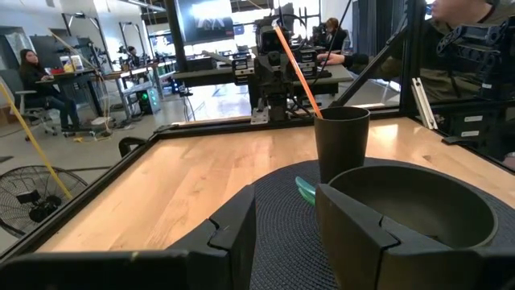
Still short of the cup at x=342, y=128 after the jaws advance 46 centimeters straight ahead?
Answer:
no
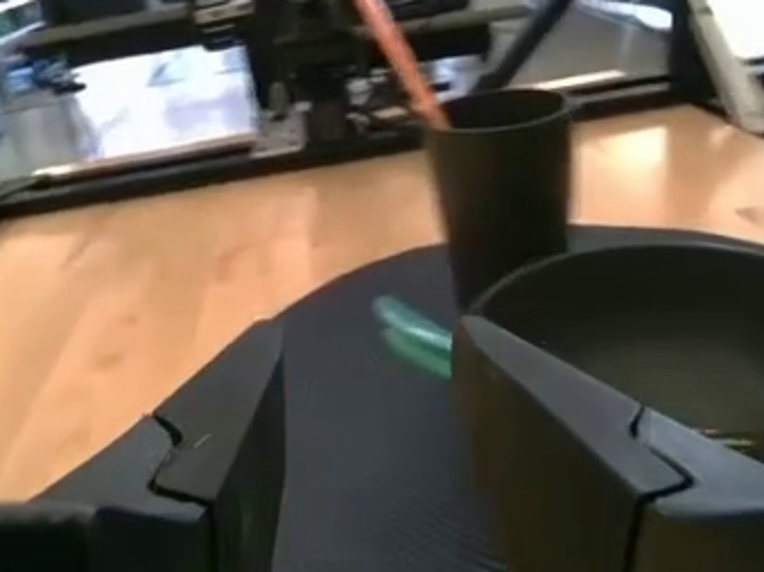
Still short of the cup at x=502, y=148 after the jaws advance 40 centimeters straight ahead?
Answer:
no
